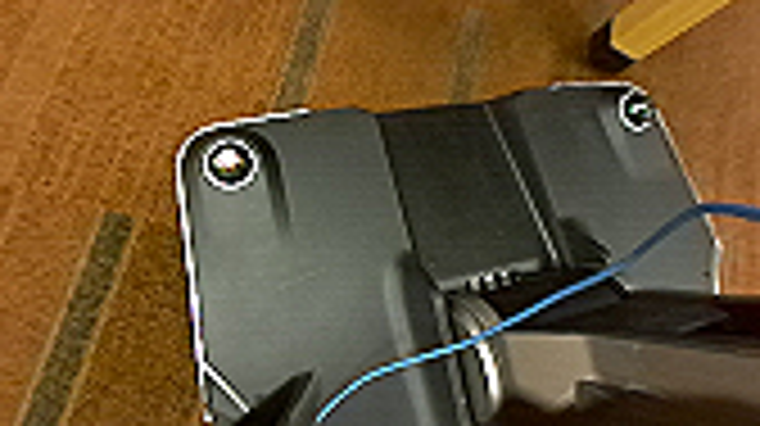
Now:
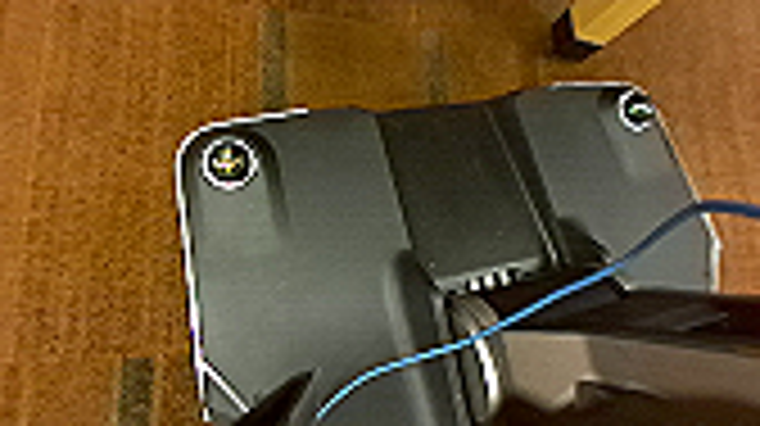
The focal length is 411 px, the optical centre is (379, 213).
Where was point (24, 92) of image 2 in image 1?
out of view
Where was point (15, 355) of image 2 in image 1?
[24, 185]
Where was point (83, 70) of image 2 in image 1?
out of view
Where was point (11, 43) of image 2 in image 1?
out of view
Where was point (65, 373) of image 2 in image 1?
[62, 215]
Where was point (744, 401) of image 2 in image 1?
on the gripper
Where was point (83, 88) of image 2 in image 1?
out of view
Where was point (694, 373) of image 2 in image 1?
on the gripper
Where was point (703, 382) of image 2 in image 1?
on the gripper
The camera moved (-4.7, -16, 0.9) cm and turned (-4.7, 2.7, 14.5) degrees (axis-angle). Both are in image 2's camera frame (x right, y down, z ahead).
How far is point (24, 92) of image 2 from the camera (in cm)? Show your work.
In image 1: out of view, so can't triangulate
Estimated depth ≈ 66.5 cm
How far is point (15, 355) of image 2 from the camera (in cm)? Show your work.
In image 1: (24, 185)
Lens distortion: small
Without the rotation = (24, 185) rotated by (4.7, -2.7, -14.5) degrees = (-11, 246)
Shift in y = 246 − 355 = -109 px
Pixels from centre = 246 − 213 = 33 px
Depth = (focal length × move down − pixels from centre × move ahead) / shift = (411 × (-16) − 33 × 0.9) / (-109) = (-6576 − 29.7) / (-109) = -6605.7 / (-109) = 60.6 cm
